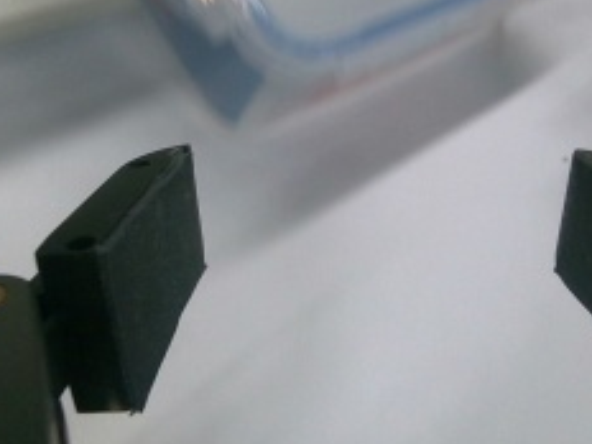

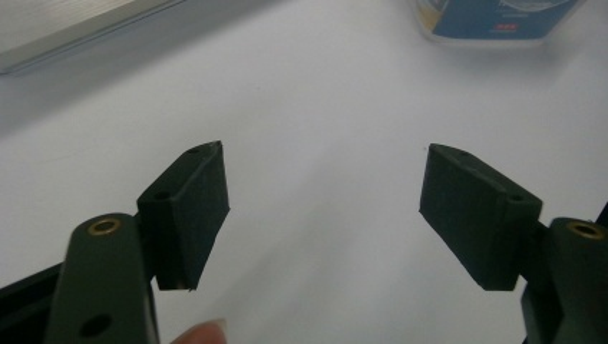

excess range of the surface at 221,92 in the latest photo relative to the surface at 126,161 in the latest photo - 30 millimeters
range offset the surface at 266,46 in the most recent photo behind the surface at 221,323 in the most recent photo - 89 millimeters
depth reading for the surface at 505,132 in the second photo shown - 211 millimeters
